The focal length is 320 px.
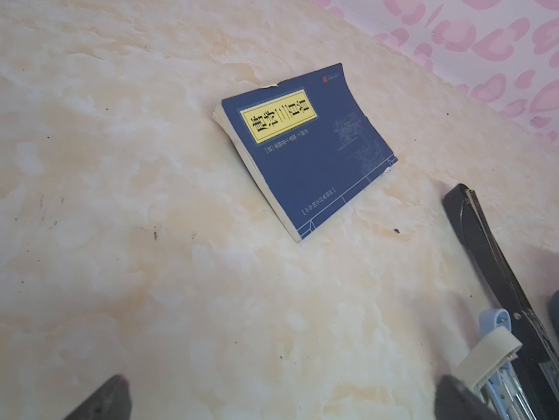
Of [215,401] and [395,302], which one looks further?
[395,302]

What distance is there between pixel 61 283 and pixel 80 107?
130 mm

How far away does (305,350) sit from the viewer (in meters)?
0.234

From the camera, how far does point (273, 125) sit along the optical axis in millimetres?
297

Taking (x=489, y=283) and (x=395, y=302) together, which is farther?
(x=489, y=283)

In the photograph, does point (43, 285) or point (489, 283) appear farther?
point (489, 283)

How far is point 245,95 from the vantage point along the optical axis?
286 mm

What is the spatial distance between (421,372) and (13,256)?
0.303 m

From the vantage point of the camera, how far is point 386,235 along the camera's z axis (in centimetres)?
32.6

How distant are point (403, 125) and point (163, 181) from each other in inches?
13.11

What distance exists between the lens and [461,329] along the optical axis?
312 millimetres

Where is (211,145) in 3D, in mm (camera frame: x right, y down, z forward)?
(-60, -53, 283)

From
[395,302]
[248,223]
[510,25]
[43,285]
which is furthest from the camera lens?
[510,25]

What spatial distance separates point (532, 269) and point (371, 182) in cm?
26.3

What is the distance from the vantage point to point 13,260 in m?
0.184

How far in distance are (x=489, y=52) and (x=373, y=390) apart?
0.588 metres

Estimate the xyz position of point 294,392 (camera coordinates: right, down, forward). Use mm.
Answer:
(10, 116, 217)

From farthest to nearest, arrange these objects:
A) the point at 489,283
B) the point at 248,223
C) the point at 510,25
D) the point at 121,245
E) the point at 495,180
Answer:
the point at 510,25
the point at 495,180
the point at 489,283
the point at 248,223
the point at 121,245

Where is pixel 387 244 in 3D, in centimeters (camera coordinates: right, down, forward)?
(10.8, 3.2, 32.2)

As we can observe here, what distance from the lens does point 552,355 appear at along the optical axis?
30.6 centimetres

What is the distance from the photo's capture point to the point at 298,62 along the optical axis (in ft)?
1.315

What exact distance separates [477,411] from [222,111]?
24.8 cm

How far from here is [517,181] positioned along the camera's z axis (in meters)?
0.513
